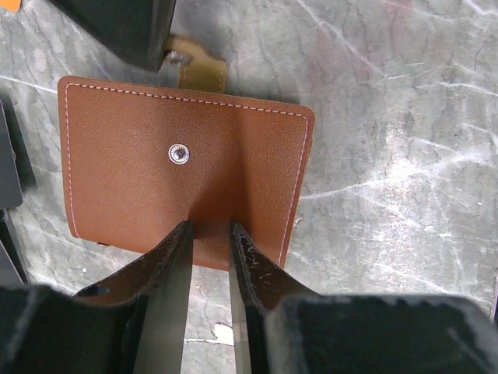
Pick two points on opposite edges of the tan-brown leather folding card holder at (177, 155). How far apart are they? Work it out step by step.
Real size: about 10.3 cm
Edges: (62, 159), (299, 192)
Apparent size = sqrt((299 - 62)^2 + (192 - 159)^2) = 239 px
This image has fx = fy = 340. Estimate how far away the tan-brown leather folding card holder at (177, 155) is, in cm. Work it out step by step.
Depth = focal length * real size / apparent size = 340 * 10.3 / 239 = 14.7 cm
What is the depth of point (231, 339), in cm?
18.3
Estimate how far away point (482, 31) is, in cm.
12.6
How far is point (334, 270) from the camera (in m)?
0.16
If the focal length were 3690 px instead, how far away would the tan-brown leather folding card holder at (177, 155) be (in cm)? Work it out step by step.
Depth = focal length * real size / apparent size = 3690 * 10.3 / 239 = 159.0 cm
